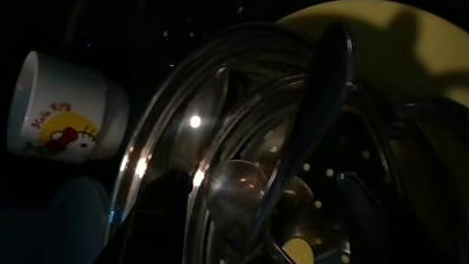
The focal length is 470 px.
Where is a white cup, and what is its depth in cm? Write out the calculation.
Position in the image: (68, 116)
Edges: (57, 160), (80, 66)
Size in pixels = sqrt((80 - 57)^2 + (160 - 66)^2) = 97 px
Physical size: about 7.8 cm
Distance from the camera = focal length * physical size / size in pixels = 470 * 7.8 / 97 = 37.8 cm
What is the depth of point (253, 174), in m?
0.19
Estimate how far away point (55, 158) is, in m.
0.38
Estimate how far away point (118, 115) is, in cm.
37.6
